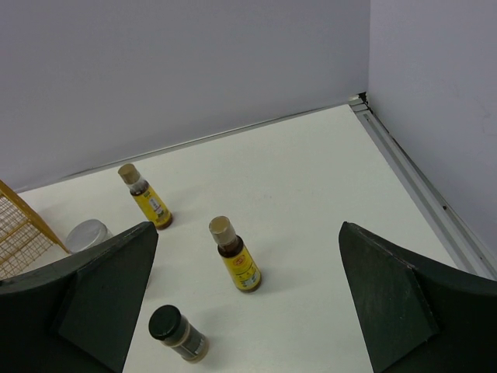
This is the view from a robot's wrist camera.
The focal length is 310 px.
Could you tell me the width of the short dark black-capped jar? Answer in centimeters.
3.3cm.

How far into the scene is the bottle at pixel (244, 271), counting from the camera? Answer in centimeters.
42.7cm.

What is the Euclidean distance between the bottle at pixel (244, 271) and the short dark black-capped jar at pixel (169, 326)? Answer in centimeters.
12.2cm.

